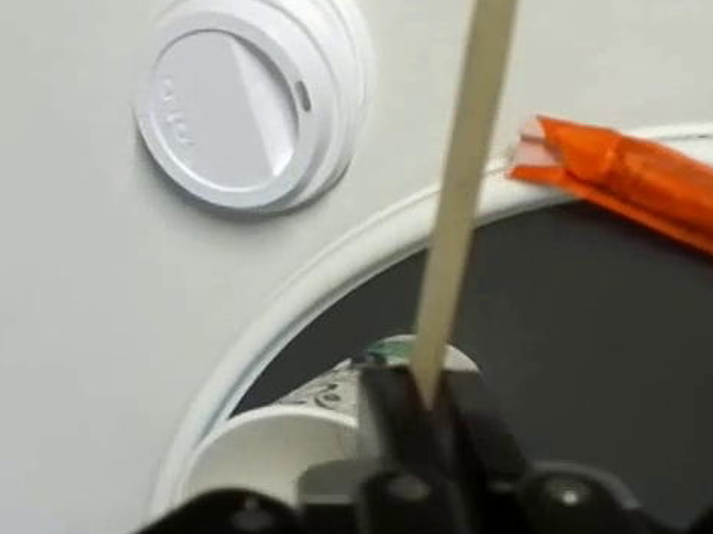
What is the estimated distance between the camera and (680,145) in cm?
36.2

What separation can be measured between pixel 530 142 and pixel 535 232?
3.1 cm

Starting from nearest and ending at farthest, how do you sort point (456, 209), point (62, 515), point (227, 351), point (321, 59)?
point (456, 209) < point (321, 59) < point (227, 351) < point (62, 515)

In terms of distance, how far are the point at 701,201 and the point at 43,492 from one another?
318 millimetres

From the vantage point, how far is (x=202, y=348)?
0.459 metres

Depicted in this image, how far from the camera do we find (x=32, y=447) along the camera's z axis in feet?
1.641

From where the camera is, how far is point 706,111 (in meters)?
0.378

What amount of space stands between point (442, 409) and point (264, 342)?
0.266m

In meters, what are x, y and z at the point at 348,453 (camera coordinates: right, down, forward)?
(-0.002, 0.051, 0.302)

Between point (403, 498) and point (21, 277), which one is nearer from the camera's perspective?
point (403, 498)

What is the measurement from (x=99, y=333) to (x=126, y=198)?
0.206ft

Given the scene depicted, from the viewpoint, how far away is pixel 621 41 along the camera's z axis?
0.381 m

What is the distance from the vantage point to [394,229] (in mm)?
392

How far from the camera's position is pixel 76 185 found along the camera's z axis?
1.502 feet

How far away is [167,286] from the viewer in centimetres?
45.6

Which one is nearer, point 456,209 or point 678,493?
point 456,209

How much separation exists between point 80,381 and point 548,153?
23.2 cm

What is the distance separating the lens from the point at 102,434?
0.486 m

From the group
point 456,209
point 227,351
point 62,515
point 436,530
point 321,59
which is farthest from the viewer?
point 62,515

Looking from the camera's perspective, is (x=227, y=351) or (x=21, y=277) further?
(x=21, y=277)

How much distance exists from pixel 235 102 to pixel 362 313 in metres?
0.090

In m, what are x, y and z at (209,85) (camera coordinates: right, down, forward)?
(-0.053, -0.065, 0.399)

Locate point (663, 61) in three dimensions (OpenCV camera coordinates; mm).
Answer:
(98, -66, 379)
